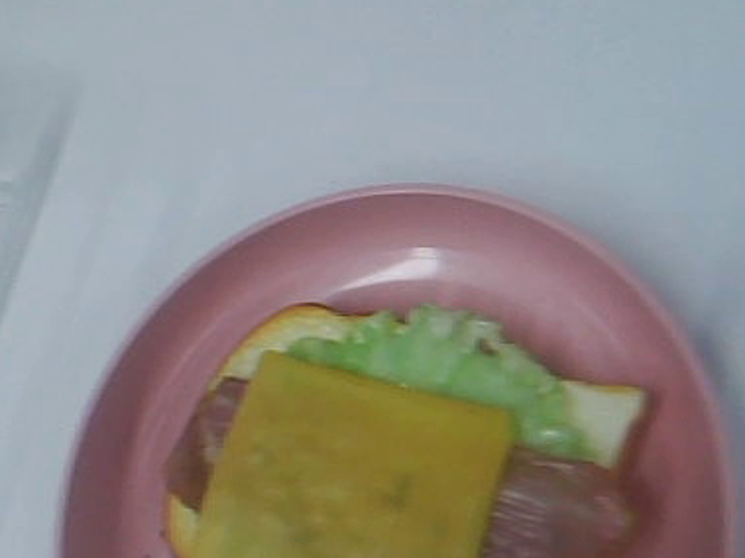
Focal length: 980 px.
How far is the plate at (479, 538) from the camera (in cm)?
29.6
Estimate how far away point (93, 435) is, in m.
0.32
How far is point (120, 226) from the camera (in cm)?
37.7
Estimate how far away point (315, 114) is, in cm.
36.0
